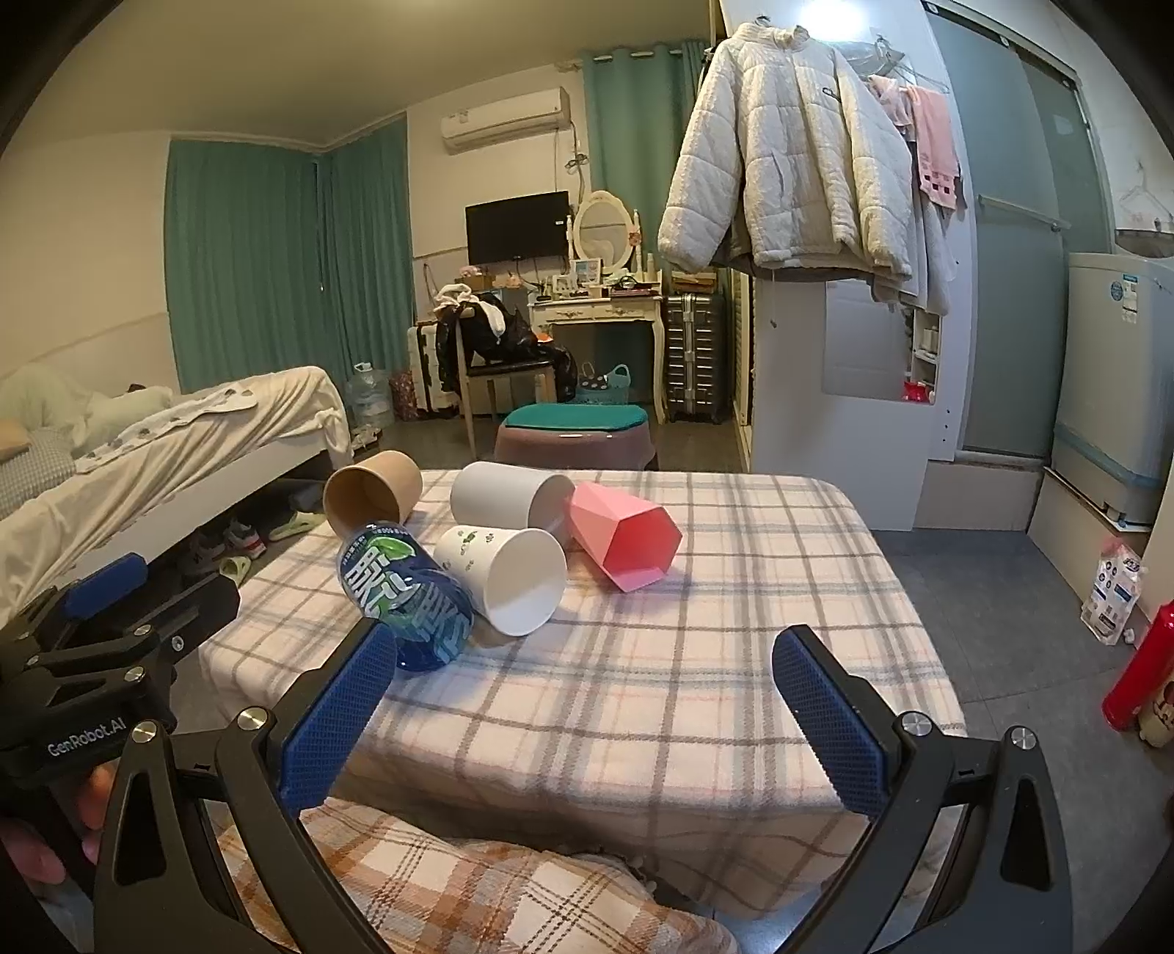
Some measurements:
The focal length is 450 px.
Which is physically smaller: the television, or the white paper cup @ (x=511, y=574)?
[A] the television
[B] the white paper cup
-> [B] the white paper cup
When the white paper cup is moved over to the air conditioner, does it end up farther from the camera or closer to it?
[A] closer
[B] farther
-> [B] farther
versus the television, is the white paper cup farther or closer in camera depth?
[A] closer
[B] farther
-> [A] closer
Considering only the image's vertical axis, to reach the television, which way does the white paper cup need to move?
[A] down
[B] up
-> [B] up
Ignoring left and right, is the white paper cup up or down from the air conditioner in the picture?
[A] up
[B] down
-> [B] down
